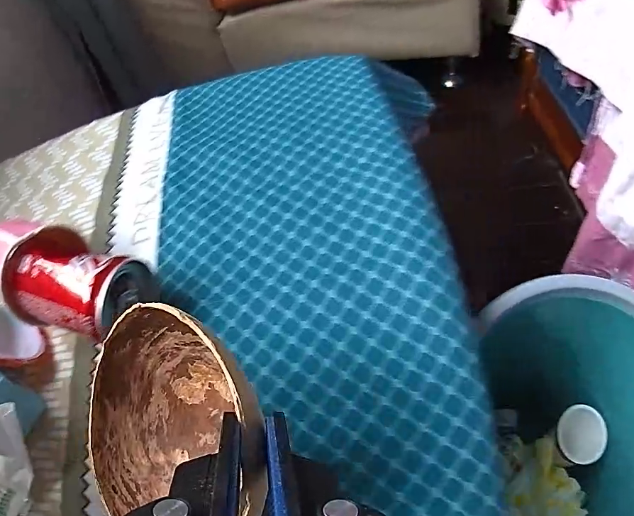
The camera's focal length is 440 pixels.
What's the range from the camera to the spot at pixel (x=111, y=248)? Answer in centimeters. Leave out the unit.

30.2

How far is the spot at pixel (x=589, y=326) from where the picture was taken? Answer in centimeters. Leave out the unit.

29.8

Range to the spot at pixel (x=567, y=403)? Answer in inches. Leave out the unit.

14.6

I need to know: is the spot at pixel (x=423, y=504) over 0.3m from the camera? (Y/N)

N

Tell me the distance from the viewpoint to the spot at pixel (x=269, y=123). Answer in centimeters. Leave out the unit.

35.1

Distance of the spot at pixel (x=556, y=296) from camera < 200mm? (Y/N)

N

